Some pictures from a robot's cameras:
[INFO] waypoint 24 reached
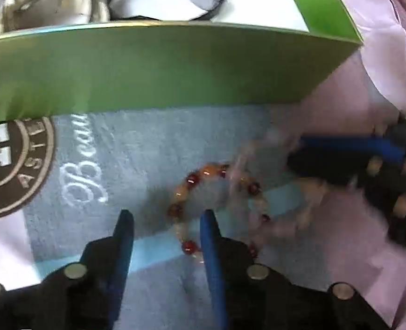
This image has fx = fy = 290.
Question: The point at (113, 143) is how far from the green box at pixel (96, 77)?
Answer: About 1.7 inches

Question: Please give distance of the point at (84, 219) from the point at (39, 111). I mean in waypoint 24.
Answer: About 2.5 inches

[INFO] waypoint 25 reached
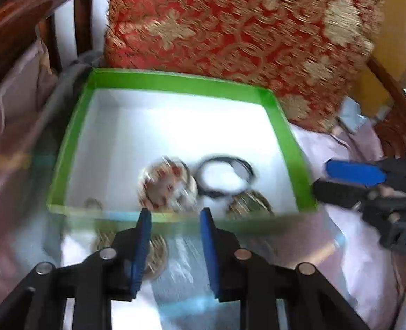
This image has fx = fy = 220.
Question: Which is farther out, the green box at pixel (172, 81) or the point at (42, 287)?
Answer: The green box at pixel (172, 81)

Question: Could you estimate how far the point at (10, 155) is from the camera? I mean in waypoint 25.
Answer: About 5.2 inches

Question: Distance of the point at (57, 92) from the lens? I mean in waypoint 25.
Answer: About 7.5 inches

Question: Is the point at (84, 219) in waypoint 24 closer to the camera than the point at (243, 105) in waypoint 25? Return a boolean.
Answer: True

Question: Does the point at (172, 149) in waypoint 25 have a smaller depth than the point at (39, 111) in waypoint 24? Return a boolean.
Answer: False

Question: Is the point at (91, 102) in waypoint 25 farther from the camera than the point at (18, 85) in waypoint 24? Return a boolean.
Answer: True

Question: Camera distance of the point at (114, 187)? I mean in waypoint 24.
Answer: About 5.6 inches

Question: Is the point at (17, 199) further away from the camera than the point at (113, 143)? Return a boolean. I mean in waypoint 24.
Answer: False

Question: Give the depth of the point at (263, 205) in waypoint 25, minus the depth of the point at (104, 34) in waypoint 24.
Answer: 7.3 inches

